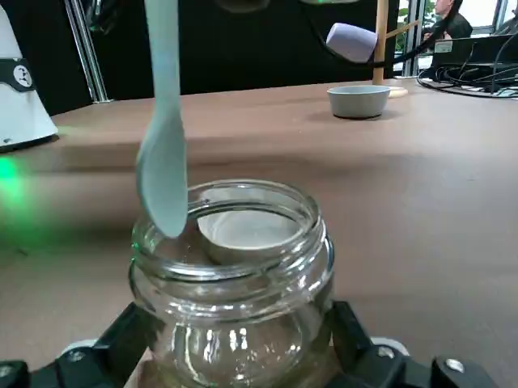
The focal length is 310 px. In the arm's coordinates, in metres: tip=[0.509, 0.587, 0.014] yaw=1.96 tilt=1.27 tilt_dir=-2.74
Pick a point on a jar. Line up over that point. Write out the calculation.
Jar: at (235, 291)
Where the gripper would land: (242, 304)
Offset right in the picture ≈ 0.003 m
Offset up in the picture ≈ -0.036 m (as if seen from straight overhead; perspective puts the point's pixel above the landing spot)
Picture right, in the arm's axes = (cos(yaw), sin(yaw)) = (cos(1.96), sin(1.96)) = (-0.379, 0.925)
Picture up, in the arm's axes = (-sin(yaw), cos(yaw)) = (-0.925, -0.379)
Move = offset right · picture right + offset up · picture up = 0.003 · (-0.379, 0.925) + (-0.036) · (-0.925, -0.379) = (0.032, 0.016) m
Target = tip + move = (0.509, 0.587) + (0.032, 0.016) = (0.541, 0.603) m
Length of the move = √(0.032² + 0.016²) = 0.036 m
Lined up before moving (within 0.02 m)? 0.036 ≥ 0.02, so no
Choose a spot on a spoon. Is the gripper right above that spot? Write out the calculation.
Spoon: at (160, 159)
Where the gripper would land: (242, 304)
Offset right in the picture ≈ -0.024 m
Offset up in the picture ≈ -0.004 m
Picture right, in the arm's axes = (cos(yaw), sin(yaw)) = (cos(1.96), sin(1.96)) = (-0.379, 0.925)
Picture up, in the arm's axes = (-sin(yaw), cos(yaw)) = (-0.925, -0.379)
Move = offset right · picture right + offset up · picture up = -0.024 · (-0.379, 0.925) + (-0.004) · (-0.925, -0.379) = (0.013, -0.021) m
Target = tip + move = (0.509, 0.587) + (0.013, -0.021) = (0.522, 0.566) m
Length of the move = √(0.013² + (-0.021)²) = 0.025 m
Lined up (within 0.02 m)? 0.025 ≥ 0.02, so no
